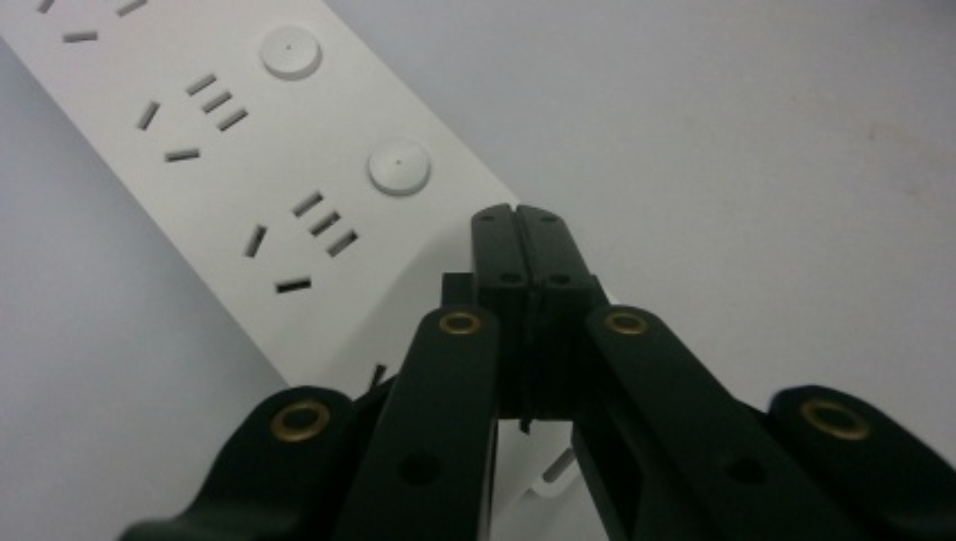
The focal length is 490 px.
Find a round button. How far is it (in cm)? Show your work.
Pixel: (289, 52)
Opposite edges: (260, 54), (321, 54)
Size in the image = 321 - 260 = 61 px
Physical size ≈ 1.5 cm
Distance from the camera = focal length × physical size / size in the image = 490 × 1.5 / 61 = 12.0 cm
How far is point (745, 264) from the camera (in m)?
0.153
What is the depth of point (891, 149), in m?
0.171
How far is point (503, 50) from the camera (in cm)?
16.7
